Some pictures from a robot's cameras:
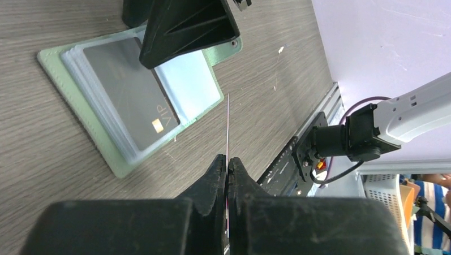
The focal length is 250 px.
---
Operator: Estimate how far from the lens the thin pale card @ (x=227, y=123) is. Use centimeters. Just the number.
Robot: 30.7
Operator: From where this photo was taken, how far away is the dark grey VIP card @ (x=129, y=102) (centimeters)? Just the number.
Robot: 19.6
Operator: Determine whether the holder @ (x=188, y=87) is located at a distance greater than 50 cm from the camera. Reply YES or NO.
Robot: NO
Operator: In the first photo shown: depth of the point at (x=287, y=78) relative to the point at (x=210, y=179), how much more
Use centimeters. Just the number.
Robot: 36.1
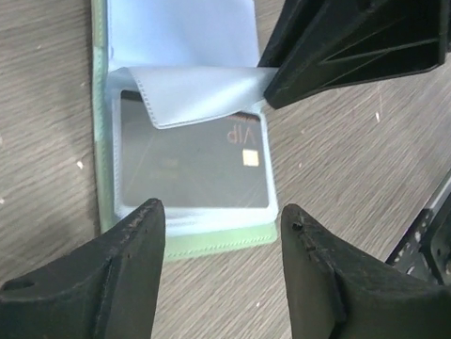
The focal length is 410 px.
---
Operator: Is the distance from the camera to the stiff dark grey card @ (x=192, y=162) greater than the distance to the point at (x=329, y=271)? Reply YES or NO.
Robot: YES
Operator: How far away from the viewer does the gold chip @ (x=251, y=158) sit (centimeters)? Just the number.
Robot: 22.3
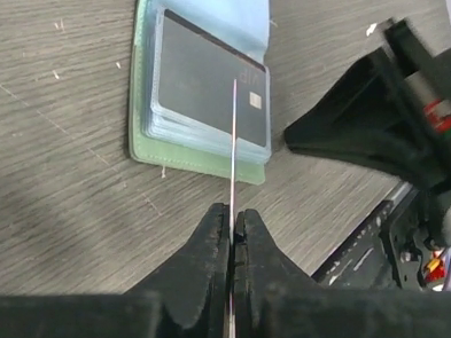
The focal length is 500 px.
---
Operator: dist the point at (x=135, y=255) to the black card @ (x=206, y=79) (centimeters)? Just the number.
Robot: 9.9
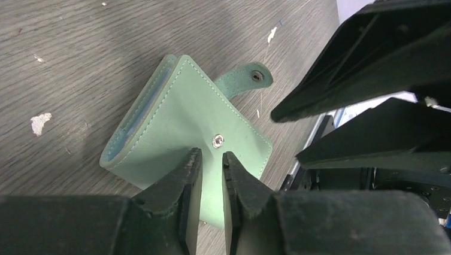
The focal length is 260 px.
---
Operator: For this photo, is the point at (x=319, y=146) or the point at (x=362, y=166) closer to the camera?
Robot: point at (x=362, y=166)
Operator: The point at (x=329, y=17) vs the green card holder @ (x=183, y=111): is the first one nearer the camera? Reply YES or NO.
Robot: NO
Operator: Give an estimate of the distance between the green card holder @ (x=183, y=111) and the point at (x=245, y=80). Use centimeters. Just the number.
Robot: 6.6
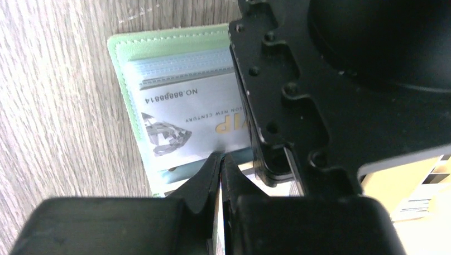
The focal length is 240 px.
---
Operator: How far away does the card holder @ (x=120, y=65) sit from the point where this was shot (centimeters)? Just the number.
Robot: 11.4
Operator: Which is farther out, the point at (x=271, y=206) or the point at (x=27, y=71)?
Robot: point at (x=27, y=71)
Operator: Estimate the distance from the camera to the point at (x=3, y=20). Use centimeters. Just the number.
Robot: 9.5
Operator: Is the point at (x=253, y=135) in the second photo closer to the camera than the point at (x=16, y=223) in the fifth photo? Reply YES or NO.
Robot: NO
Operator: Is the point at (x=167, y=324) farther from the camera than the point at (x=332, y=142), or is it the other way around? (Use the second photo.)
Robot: point at (x=332, y=142)
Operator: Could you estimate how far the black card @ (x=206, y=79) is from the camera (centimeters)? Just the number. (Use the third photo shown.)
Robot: 26.5
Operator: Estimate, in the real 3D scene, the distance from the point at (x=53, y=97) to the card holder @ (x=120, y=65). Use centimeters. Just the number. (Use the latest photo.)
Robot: 3.6
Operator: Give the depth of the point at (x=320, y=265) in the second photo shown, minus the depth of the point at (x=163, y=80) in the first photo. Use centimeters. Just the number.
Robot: -13.8
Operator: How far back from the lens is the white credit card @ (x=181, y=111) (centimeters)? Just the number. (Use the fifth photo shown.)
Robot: 12.0
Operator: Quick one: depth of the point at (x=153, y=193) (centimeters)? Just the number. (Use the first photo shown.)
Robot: 21.7
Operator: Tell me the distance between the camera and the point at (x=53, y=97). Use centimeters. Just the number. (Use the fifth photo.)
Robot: 11.4
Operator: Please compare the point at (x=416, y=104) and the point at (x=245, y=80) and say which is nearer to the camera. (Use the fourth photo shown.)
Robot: point at (x=416, y=104)
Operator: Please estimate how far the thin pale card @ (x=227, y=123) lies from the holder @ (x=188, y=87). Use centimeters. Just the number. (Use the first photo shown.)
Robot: 7.9
